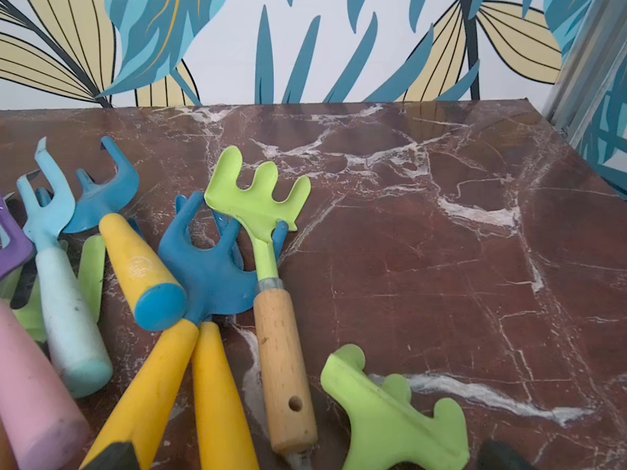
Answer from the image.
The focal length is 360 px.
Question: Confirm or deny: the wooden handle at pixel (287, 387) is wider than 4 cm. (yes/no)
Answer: no

